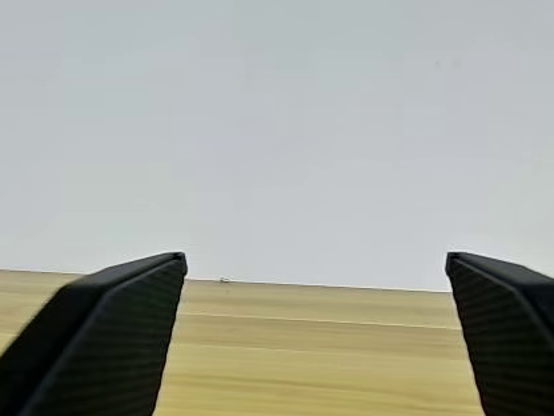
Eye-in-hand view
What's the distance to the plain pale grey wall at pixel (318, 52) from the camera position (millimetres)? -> 592 millimetres from the camera.
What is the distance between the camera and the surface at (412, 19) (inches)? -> That's 22.2 inches.
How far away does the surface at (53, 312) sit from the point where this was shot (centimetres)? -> 6.8 centimetres from the camera.
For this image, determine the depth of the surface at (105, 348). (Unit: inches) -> 2.8 inches from the camera.
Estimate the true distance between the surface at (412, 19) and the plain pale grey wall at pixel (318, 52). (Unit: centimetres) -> Approximately 13.8 centimetres.
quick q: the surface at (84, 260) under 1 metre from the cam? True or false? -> true
